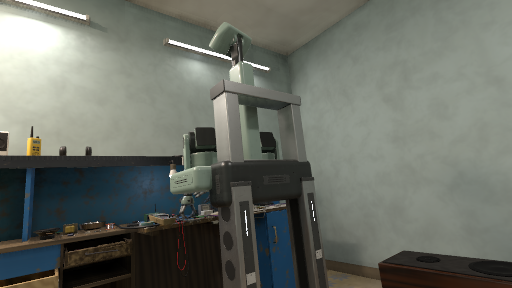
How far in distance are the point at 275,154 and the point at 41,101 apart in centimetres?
159.3

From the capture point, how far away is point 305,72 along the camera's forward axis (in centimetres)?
310.4

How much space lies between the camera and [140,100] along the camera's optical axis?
82.21 inches

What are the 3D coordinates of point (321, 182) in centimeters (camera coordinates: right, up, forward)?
(73.2, -43.0, 286.1)

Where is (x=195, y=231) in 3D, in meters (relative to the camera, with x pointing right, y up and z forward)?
(-0.500, -0.724, 2.117)

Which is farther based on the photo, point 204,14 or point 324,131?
point 324,131

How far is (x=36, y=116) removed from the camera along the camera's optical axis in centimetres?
166.1

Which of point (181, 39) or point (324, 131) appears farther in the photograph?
point (324, 131)

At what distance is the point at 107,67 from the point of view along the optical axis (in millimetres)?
1987

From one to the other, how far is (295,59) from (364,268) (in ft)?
8.046

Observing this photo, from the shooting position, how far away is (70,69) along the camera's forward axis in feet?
6.012

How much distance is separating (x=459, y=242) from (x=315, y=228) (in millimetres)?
1513

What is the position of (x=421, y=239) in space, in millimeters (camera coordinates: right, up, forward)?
(1335, -770, 2064)

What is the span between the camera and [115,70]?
6.621 feet

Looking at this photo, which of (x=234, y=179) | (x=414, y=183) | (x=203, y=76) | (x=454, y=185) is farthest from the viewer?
(x=203, y=76)

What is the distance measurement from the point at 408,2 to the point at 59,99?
2850 millimetres

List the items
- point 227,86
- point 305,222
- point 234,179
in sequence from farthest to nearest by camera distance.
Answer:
point 305,222, point 227,86, point 234,179

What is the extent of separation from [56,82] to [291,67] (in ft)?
8.048

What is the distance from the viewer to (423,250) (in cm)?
205.0

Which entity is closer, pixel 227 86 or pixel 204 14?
pixel 227 86

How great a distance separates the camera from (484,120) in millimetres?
1784

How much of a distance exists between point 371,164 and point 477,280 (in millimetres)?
1317

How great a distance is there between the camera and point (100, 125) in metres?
1.874
